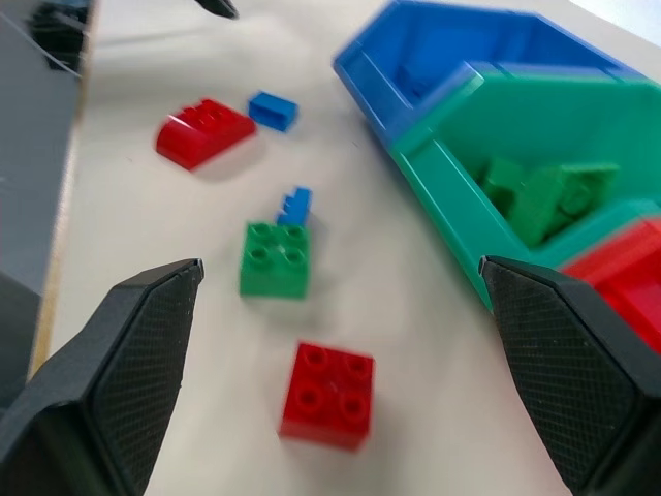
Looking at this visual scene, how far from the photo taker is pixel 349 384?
15.2cm

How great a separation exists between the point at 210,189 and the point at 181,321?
0.163 meters

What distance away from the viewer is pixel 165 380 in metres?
0.077

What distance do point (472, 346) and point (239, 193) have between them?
5.95 inches

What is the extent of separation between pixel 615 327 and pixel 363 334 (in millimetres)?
128

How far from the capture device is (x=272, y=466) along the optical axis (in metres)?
0.142

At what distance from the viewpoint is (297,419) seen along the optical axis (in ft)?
0.465

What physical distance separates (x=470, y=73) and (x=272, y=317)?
0.558 feet

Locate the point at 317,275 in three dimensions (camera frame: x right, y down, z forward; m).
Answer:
(-0.004, 0.014, 0.206)

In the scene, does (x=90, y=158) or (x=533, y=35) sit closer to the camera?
(x=90, y=158)

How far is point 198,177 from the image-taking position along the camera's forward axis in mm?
245

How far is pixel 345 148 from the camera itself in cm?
29.1

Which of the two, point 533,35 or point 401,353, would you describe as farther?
point 533,35

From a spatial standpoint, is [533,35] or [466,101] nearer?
[466,101]

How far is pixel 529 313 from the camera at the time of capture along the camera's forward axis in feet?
0.268

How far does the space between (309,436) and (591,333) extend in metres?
0.110

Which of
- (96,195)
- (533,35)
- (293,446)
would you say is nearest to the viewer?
(293,446)

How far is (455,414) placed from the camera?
0.165 meters

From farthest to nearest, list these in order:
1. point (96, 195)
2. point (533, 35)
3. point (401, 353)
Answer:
point (533, 35)
point (96, 195)
point (401, 353)

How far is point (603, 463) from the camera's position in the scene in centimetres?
6.1

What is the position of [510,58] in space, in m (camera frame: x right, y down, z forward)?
(0.153, -0.156, 0.334)

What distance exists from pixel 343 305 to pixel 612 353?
14.0 centimetres

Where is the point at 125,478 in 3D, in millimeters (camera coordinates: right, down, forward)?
(-31, 36, 63)
